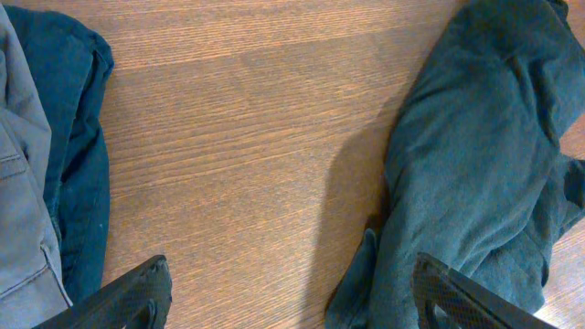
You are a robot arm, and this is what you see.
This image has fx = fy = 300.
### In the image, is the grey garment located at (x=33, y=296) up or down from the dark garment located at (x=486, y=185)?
down

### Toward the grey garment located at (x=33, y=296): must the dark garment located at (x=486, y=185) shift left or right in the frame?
left

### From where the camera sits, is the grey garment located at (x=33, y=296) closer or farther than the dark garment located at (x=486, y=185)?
closer

